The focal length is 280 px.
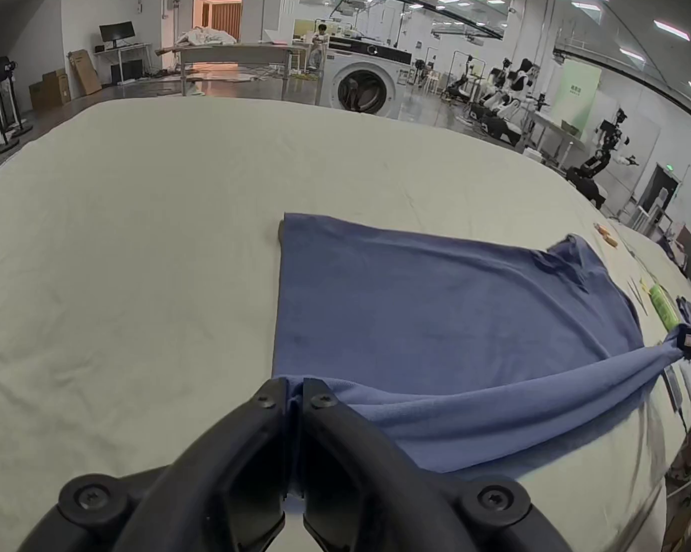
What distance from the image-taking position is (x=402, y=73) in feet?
5.275

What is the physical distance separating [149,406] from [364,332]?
0.643ft

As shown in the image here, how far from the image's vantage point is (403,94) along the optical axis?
172.7 cm

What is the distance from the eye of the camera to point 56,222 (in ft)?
0.808

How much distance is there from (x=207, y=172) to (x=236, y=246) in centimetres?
19.5

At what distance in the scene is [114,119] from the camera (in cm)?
52.3

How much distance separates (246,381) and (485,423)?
0.183 meters

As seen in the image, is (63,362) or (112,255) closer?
(63,362)

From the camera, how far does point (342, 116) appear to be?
2.556ft

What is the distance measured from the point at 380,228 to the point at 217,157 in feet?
1.046

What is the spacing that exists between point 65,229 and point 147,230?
0.135 metres

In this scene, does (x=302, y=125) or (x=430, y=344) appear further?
(x=302, y=125)

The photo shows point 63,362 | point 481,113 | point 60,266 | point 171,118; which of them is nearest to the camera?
point 63,362

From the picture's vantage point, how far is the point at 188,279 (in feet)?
0.836

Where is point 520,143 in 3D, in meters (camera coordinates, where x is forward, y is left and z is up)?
(4.381, -3.397, 2.362)

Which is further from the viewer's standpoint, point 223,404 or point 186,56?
point 186,56

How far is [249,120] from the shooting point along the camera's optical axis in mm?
612

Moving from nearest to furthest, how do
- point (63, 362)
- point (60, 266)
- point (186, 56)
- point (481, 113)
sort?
point (63, 362) < point (60, 266) < point (186, 56) < point (481, 113)

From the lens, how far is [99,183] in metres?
0.324

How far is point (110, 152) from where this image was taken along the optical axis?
0.399 meters

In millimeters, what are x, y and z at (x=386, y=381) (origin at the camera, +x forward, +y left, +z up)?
(235, -37, -90)

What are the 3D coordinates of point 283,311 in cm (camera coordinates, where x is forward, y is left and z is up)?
(25.6, 5.6, -3.3)

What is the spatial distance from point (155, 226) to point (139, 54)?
21.406 ft
